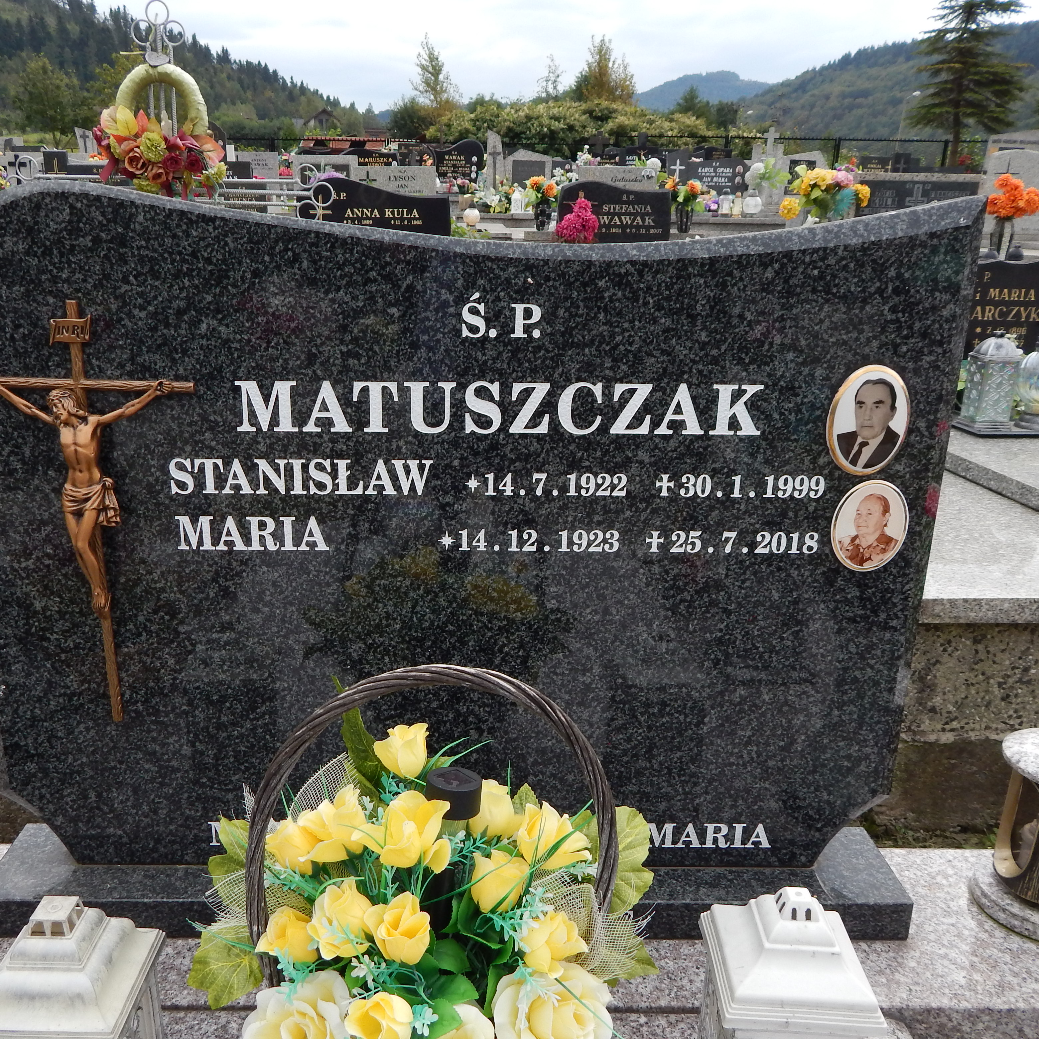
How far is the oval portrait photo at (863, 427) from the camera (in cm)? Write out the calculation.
Endpoints: (867, 365), (867, 475)
Physical size ~ 11.7 cm
Apparent size = 475 - 365 = 110 px
Focal length ~ 1020 px
Depth = focal length * physical size / apparent size = 1020 * 11.7 / 110 = 108.5 cm
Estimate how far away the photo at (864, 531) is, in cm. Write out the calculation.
Endpoints: (871, 480), (870, 570)
Physical size ~ 9.9 cm
Apparent size = sqrt((871 - 870)**2 + (570 - 480)**2) = 90 px
Depth = focal length * physical size / apparent size = 1020 * 9.9 / 90 = 112.2 cm
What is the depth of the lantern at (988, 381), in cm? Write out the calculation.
Endpoints: (1000, 332), (977, 431)
Physical size ~ 23.8 cm
Apparent size = sqrt((1000 - 977)**2 + (431 - 332)**2) = 102 px
Depth = focal length * physical size / apparent size = 1020 * 23.8 / 102 = 238.0 cm
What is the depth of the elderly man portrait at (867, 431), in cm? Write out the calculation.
Endpoints: (891, 383), (853, 468)
Physical size ~ 10.0 cm
Apparent size = sqrt((891 - 853)**2 + (468 - 383)**2) = 93 px
Depth = focal length * physical size / apparent size = 1020 * 10.0 / 93 = 109.7 cm
